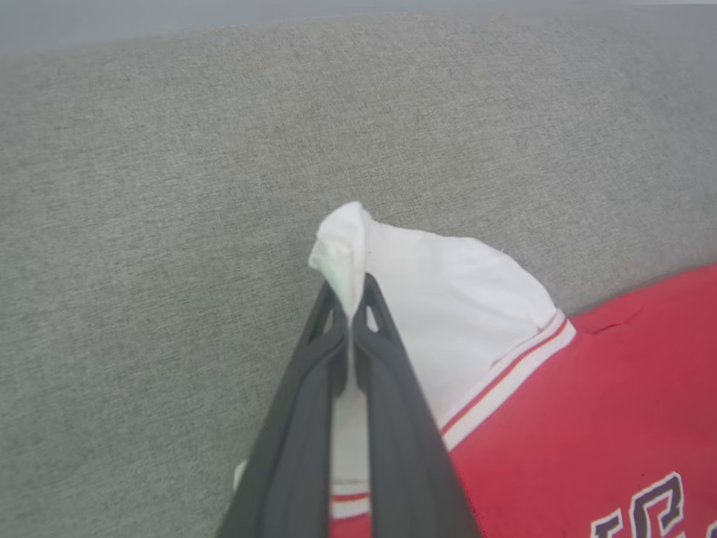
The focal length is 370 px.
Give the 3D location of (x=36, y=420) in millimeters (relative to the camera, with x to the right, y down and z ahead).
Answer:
(-125, 59, 140)

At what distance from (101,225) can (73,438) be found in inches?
3.49

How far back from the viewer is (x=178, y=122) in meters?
0.185

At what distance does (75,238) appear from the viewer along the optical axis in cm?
16.0

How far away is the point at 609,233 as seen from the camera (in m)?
0.223

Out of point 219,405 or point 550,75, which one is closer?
point 219,405

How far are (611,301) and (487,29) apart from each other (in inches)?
8.21

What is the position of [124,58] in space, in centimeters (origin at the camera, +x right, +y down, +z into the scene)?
(-12.7, -11.4, 19.2)

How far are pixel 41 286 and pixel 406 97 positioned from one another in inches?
8.22

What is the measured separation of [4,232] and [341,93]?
177 millimetres

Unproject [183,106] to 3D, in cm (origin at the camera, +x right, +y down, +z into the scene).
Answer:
(-9.2, -8.5, 18.9)

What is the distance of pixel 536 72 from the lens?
0.829ft

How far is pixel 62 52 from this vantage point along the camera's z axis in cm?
18.7

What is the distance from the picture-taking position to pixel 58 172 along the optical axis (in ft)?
0.546

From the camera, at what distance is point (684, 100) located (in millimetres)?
285

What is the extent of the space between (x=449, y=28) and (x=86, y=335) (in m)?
0.283

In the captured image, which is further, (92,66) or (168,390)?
(92,66)

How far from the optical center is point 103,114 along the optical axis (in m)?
0.179

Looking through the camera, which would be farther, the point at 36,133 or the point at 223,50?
the point at 223,50

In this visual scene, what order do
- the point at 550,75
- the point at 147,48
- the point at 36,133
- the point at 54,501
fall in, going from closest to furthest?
the point at 54,501 → the point at 36,133 → the point at 147,48 → the point at 550,75

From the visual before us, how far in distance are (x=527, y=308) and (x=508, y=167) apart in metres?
0.095

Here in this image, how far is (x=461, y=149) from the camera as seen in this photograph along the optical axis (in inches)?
8.47

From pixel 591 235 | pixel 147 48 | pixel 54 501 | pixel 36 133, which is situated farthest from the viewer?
pixel 591 235
